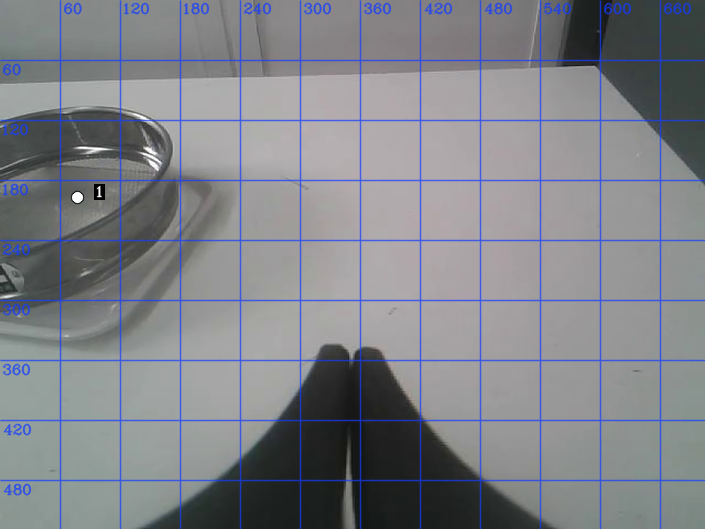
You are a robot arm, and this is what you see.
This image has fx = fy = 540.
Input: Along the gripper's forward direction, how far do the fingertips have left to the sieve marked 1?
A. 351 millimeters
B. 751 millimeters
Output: A.
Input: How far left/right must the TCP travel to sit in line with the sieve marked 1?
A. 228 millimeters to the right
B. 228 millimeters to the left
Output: B.
